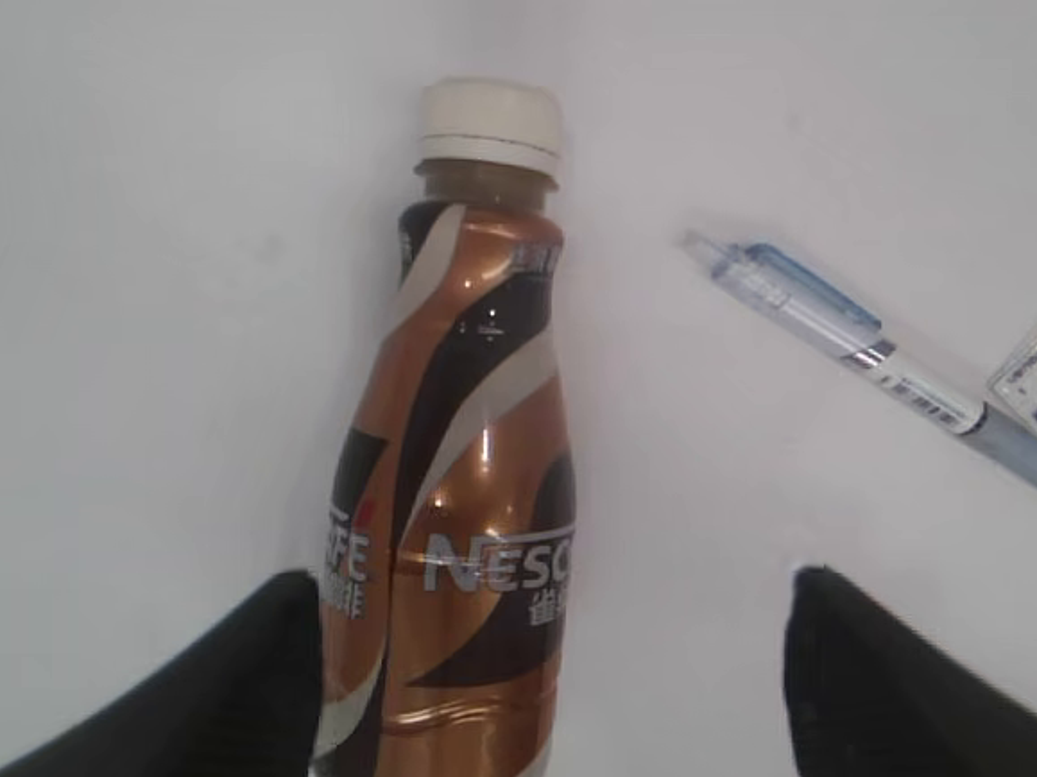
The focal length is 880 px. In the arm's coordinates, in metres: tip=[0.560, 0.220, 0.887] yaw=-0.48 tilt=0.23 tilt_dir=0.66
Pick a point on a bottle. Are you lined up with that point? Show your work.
Bottle: pixel (468, 520)
Going straight down, the gripper lands at: (519, 499)
Error right in the picture ≈ -0.011 m
Error up in the picture ≈ -0.003 m
Picture right, in the arm's axes = (cos(yaw), sin(yaw)) = (cos(-0.48), sin(-0.48)) = (0.887, -0.462)
Picture up, in the arm's axes = (-sin(yaw), cos(yaw)) = (0.462, 0.887)
Move = error right × picture right + error up × picture up = -0.011 × (0.887, -0.462) + (-0.003) × (0.462, 0.887) = (-0.011, 0.002) m
Target = tip + move = (0.560, 0.220) + (-0.011, 0.002) = (0.549, 0.222) m
Distance to move = √((-0.011)² + 0.002²) = 0.011 m
Lined up (within 0.02 m)? 0.011 < 0.02, so yes
